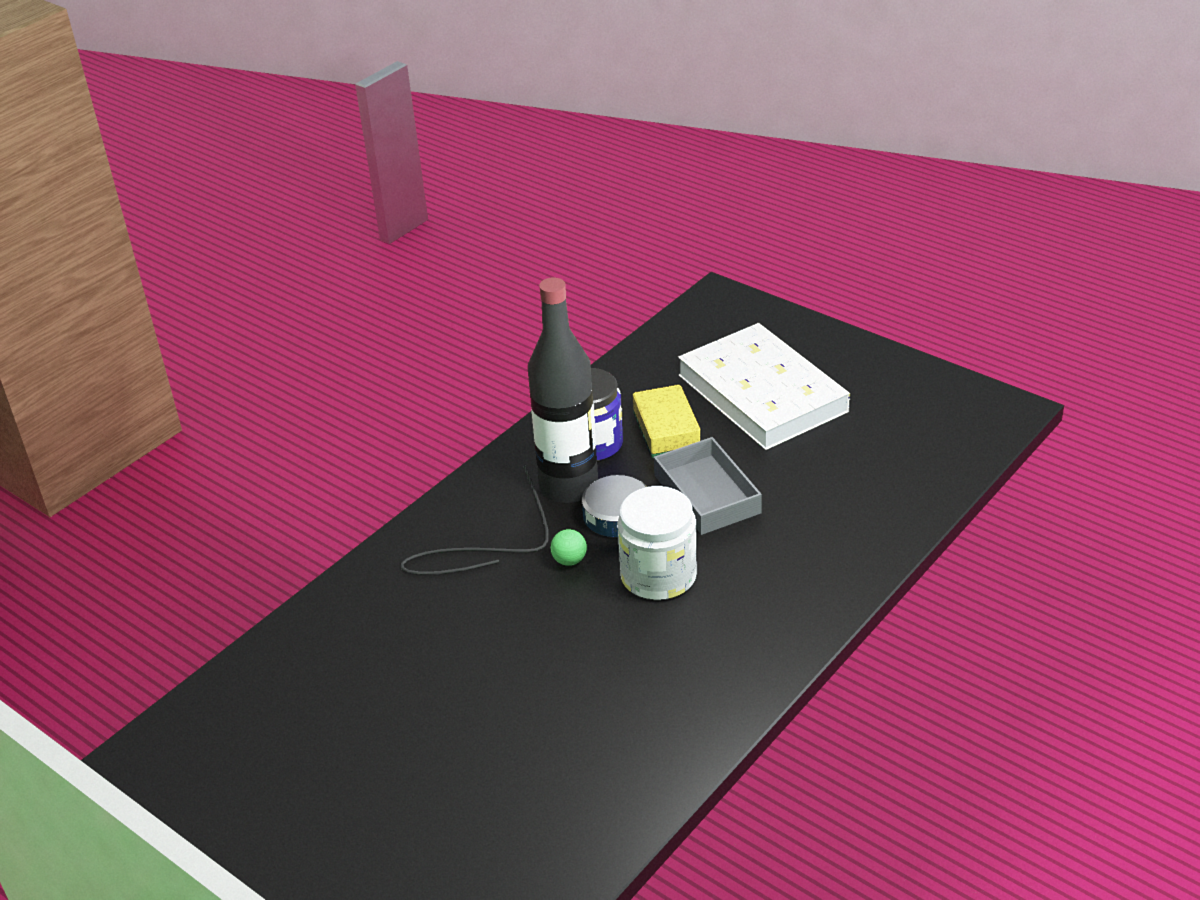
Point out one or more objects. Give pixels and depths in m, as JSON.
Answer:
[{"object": "jar", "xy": [657, 543], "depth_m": 1.816}]

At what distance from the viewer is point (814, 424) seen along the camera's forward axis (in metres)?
2.108

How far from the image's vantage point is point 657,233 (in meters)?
4.243

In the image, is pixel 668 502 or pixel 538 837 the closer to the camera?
pixel 538 837

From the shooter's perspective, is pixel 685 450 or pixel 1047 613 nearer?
pixel 685 450

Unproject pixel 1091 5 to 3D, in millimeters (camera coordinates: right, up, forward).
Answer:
(1243, 1124, 4066)

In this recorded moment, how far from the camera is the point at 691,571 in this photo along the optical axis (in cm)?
186.8

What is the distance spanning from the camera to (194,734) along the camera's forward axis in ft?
5.740

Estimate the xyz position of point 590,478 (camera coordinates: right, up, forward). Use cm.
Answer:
(-1.2, -3.6, 200.9)

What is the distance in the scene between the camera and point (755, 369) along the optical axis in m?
2.160

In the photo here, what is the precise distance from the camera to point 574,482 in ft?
6.550

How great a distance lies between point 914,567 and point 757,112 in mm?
2907

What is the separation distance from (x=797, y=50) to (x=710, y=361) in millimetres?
2480

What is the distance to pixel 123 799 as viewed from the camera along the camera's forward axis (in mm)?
1327

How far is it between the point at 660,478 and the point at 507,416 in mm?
1664

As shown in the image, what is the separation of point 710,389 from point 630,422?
0.117m

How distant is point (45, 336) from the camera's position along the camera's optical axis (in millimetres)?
3280

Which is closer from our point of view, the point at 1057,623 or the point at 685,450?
the point at 685,450
